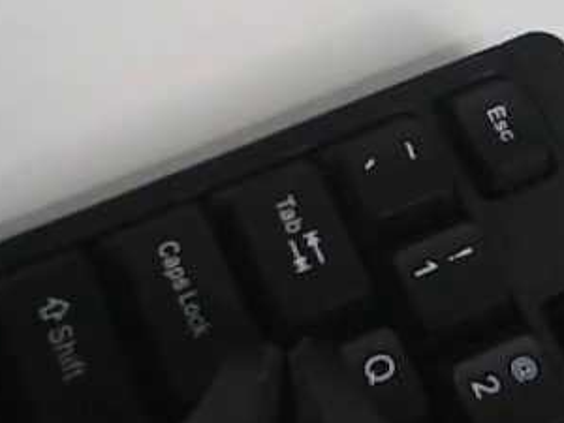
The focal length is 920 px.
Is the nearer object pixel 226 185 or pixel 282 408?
pixel 282 408

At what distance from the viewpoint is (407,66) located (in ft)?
0.57

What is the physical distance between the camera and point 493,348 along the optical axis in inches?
5.40

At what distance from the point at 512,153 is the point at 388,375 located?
0.134 feet

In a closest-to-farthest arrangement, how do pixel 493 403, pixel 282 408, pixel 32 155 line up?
pixel 282 408 < pixel 493 403 < pixel 32 155

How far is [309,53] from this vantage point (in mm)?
172

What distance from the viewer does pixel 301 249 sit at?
14.0 cm

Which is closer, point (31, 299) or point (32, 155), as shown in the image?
point (31, 299)

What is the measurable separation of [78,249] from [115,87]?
0.04m

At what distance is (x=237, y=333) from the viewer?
5.34 inches

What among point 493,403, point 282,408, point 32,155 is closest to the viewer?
point 282,408

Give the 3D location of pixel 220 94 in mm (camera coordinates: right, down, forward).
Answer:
(-11, -21, 167)

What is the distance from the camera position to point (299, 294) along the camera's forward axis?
0.452ft

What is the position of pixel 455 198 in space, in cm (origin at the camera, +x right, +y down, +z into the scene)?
(2.7, -0.2, 14.5)

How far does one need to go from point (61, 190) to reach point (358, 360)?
0.06 metres

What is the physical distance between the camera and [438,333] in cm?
13.8

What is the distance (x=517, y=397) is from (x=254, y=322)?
0.129 ft

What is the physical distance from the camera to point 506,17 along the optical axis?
7.00 inches

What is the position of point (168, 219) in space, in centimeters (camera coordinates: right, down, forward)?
(-1.7, 0.1, 14.1)

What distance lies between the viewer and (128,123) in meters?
0.16

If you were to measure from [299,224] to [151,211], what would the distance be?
0.076 ft
